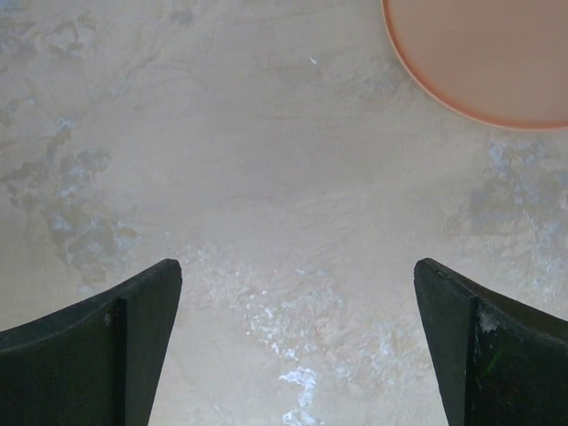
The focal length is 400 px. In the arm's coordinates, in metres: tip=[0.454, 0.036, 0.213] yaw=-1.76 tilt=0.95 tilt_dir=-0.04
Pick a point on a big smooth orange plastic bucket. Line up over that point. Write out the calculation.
Big smooth orange plastic bucket: at (533, 64)
Going straight down, the gripper lands at: (347, 251)
Offset right in the image ≈ 0.151 m
Offset up in the image ≈ 0.149 m
Image right, in the arm's axes = (cos(yaw), sin(yaw)) = (cos(-1.76), sin(-1.76)) = (-0.188, -0.982)
Image up, in the arm's axes = (-sin(yaw), cos(yaw)) = (0.982, -0.188)
Move = offset right * image right + offset up * image up = 0.151 * (-0.188, -0.982) + 0.149 * (0.982, -0.188) = (0.118, -0.176) m
Goal = tip + move = (0.454, 0.036) + (0.118, -0.176) = (0.572, -0.140) m
Length of the move = sqrt(0.118^2 + (-0.176)^2) = 0.212 m
Already lined up (within 0.02 m)? 0.212 >= 0.02, so no
